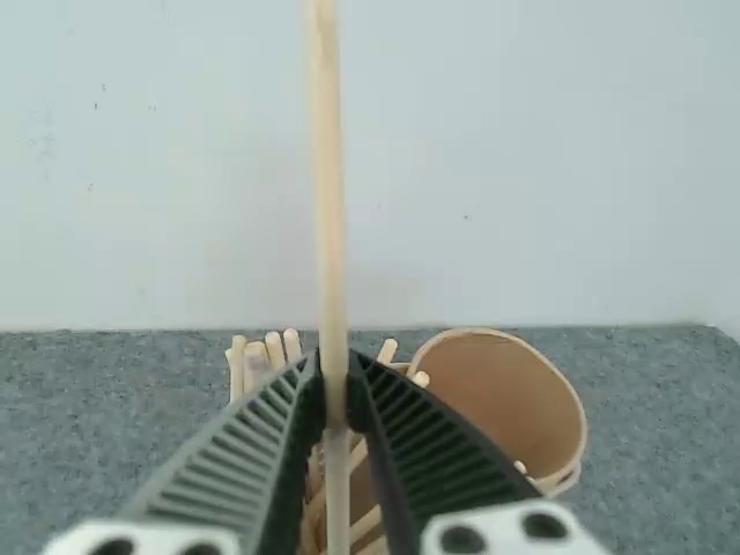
**How far into the scene is the surface at (x=623, y=480), counting from the camera? In centimetres, please.**
Roughly 44.6 centimetres from the viewpoint.

**How do the surface at (x=681, y=19) and the surface at (x=138, y=61) compare, which is closer to the camera?**
The surface at (x=138, y=61) is in front.

**How far off is the surface at (x=562, y=153) from whoever took this picture? In centimetres, please.**
The depth is 43.2 centimetres.

**How far does the surface at (x=402, y=53) lie from the point of view of this shot? In centimetres, please.**
Somewhere near 35.1 centimetres.

**Is the surface at (x=230, y=427) located more distant from the camera compared to the surface at (x=639, y=169)? Write 1 for yes and 0 for no.**
0

